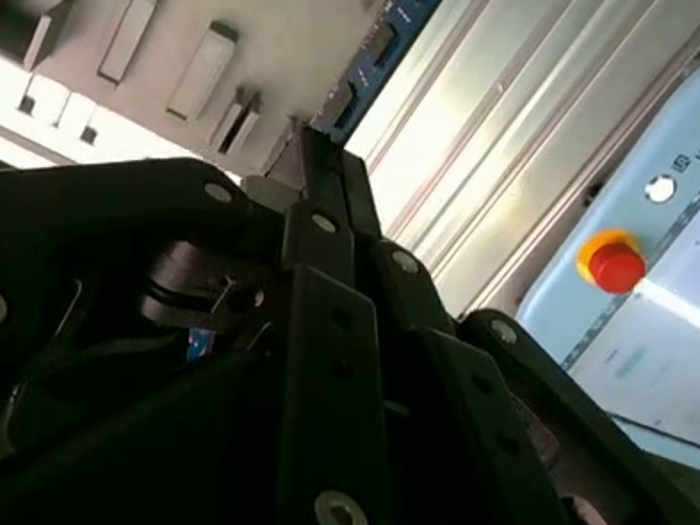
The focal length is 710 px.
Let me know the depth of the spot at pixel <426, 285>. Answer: around 13.1 cm
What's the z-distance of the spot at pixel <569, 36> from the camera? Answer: around 40.5 cm
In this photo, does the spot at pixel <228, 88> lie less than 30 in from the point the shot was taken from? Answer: yes
